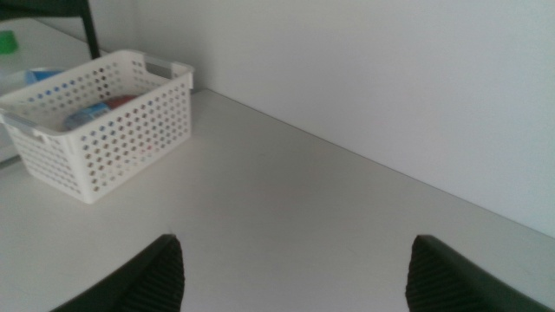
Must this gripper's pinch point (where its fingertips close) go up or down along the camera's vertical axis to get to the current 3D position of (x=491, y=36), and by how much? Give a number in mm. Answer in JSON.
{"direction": "up", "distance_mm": 184}

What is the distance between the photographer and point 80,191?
59.0 cm

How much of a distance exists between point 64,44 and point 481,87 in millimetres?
1058

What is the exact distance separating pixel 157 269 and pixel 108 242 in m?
0.511

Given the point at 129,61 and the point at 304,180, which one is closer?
the point at 304,180

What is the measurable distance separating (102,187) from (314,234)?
0.337 meters

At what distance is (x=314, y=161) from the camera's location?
735 millimetres

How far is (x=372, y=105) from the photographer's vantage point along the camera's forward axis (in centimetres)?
65.0

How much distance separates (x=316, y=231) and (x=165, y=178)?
281 millimetres

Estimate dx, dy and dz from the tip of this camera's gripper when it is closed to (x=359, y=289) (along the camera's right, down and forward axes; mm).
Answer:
(105, 135, 384)

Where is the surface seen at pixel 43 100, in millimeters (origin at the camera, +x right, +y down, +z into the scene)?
(-383, -96, 661)

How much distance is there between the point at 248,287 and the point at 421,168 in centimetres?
34.8

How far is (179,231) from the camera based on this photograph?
57.8 cm

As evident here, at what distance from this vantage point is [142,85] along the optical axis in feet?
2.499

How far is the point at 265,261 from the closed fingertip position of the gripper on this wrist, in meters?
0.432

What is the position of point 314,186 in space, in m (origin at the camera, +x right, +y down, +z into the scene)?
(0.073, 0.049, 0.673)

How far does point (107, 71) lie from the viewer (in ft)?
2.445

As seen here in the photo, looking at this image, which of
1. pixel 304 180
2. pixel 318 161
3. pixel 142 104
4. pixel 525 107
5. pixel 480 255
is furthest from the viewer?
pixel 318 161

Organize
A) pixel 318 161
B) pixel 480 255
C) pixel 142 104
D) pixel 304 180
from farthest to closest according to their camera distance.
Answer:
1. pixel 318 161
2. pixel 304 180
3. pixel 142 104
4. pixel 480 255

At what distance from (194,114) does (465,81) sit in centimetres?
55.3

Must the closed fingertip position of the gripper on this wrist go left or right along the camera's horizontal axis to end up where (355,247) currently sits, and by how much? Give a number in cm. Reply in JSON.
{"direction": "right", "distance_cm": 11.2}

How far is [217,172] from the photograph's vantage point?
2.299 ft

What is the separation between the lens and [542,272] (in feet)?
1.729

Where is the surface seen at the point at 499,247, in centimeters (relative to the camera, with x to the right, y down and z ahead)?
(32.4, 12.8, 56.2)

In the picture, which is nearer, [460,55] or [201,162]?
[460,55]

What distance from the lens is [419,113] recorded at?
60.7 centimetres

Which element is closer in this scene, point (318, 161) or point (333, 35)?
point (333, 35)
